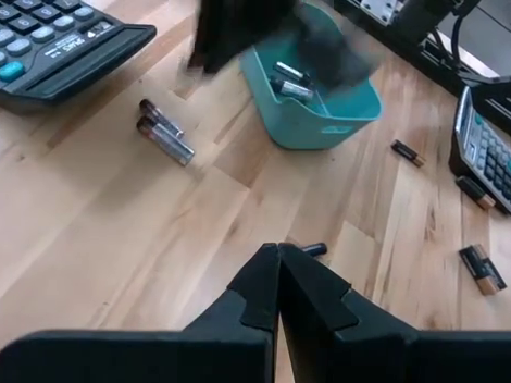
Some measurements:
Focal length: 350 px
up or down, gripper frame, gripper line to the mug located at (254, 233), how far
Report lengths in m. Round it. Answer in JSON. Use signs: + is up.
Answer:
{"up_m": null}
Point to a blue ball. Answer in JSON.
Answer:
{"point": null}
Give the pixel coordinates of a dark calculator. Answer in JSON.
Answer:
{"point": [20, 42]}
